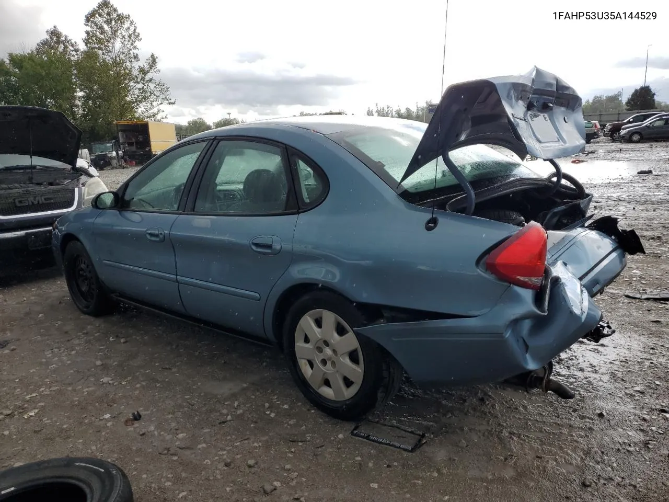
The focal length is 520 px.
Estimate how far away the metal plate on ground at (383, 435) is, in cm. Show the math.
Endpoints: (355, 425), (424, 443)
Physical span ≈ 36.4 cm
Span in the image = sqrt((424 - 355)^2 + (443 - 425)^2) = 71 px
Depth = focal length * physical span / span in the image = 520 * 36.4 / 71 = 266.6 cm
